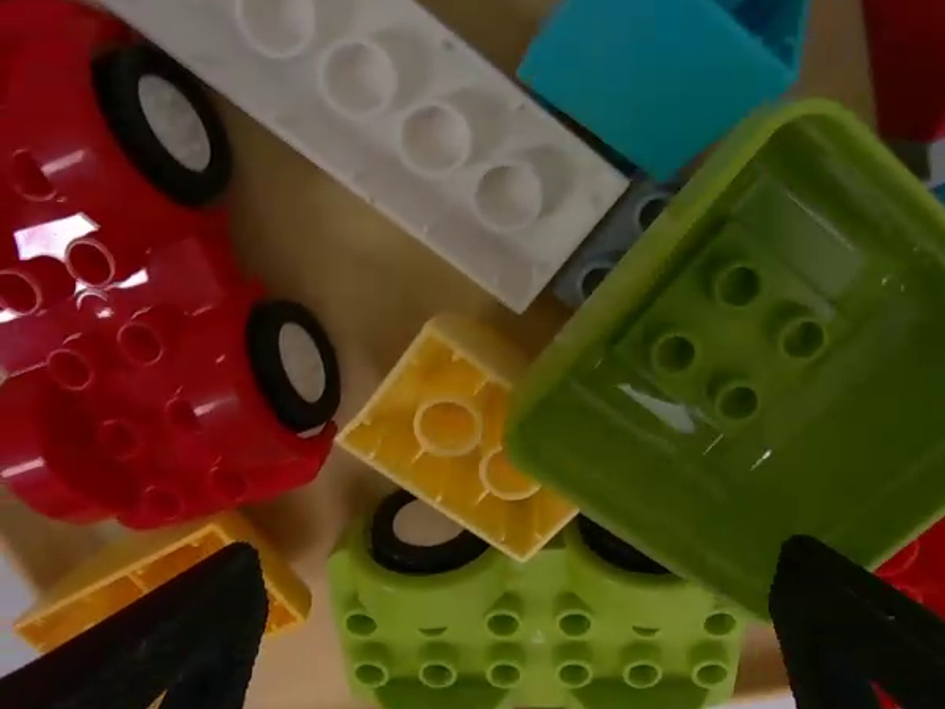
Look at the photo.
Is the yellow brick located at (451, 423) still farther away than 1 cm along the line the tool tip is pointing?

yes

need to line up on the yellow brick located at (451, 423), how much each way
Give it in centimetres.

Correction is 1.3 cm left and 0.8 cm up.

